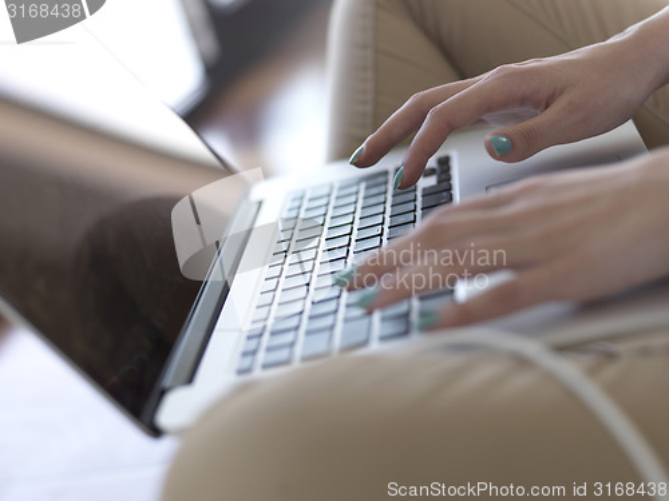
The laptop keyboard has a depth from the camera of 663mm.
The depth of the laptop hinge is 635mm.
